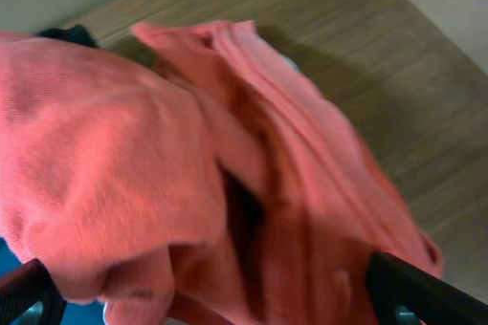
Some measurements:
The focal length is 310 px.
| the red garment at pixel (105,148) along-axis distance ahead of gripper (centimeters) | 1.3 |
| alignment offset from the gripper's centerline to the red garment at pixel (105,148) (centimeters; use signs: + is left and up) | [3.6, 3.3] |
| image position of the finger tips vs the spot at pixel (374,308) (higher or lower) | higher |
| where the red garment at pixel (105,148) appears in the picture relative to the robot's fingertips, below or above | above |
